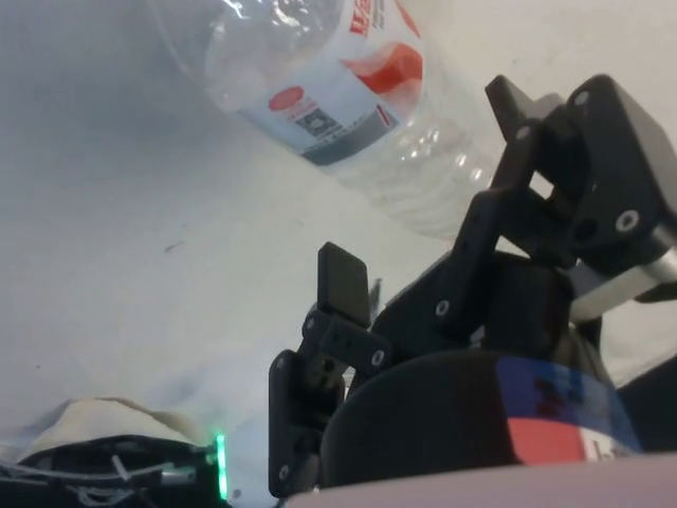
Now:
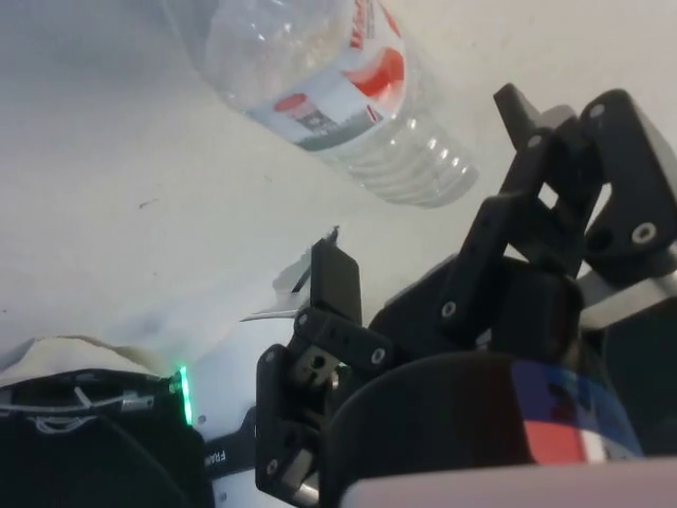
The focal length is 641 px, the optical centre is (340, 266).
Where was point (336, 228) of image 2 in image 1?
[379, 281]
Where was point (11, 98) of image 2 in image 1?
[18, 122]
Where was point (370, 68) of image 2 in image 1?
[377, 59]
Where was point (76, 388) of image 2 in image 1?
[114, 457]
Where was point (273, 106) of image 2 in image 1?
[267, 103]
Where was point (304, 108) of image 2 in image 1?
[303, 106]
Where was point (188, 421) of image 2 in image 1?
[222, 495]
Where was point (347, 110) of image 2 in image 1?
[354, 110]
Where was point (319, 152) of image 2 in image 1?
[330, 167]
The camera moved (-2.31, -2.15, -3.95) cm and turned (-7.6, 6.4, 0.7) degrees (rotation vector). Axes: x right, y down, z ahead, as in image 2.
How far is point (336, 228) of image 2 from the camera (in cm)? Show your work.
Same point in image 1: (379, 281)
Lens distortion: small
Without the rotation = (379, 281) rotated by (7.6, -6.4, -0.7) degrees = (307, 196)
Disparity in y = 196 − 228 = -32 px
Pixels from centre = 196 − 266 = -70 px
Depth = (focal length × move down − pixels from centre × move ahead) / disparity = (641 × (-2.15) − (-70) × (-3.95)) / (-32) = (-1378.15 − 276.5) / (-32) = -1654.65 / (-32) = 51.7 cm
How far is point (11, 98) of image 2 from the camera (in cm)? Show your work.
Same point in image 1: (18, 122)
Lens distortion: small
Without the rotation = (18, 122) rotated by (7.6, -6.4, -0.7) degrees = (-96, 21)
Disparity in x = -96 − 11 = -107 px
Pixels from centre = -96 − 340 = -436 px
Depth = (focal length × move right − pixels from centre × move ahead) / disparity = (641 × (-2.31) − (-436) × (-3.95)) / (-107) = (-1480.71 − 1722.2) / (-107) = -3202.91 / (-107) = 29.9 cm
